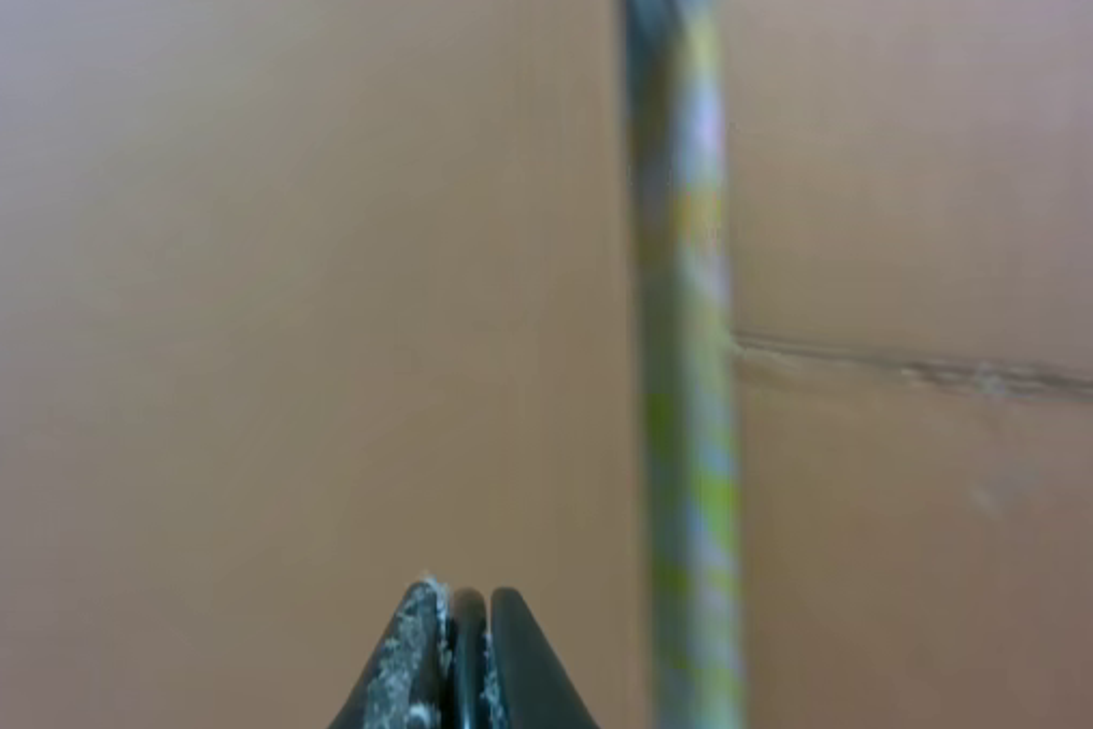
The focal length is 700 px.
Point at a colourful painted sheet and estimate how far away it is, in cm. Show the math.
Location: (687, 465)
Opposite edges: (645, 369), (728, 365)
Apparent size = √((728 − 645)² + (369 − 365)²) = 83 px
Physical size ≈ 4.6 cm
Depth = focal length × physical size ÷ apparent size = 700 × 4.6 ÷ 83 = 38.8 cm
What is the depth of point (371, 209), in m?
0.313
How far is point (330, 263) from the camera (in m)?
0.308
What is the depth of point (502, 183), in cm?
34.2
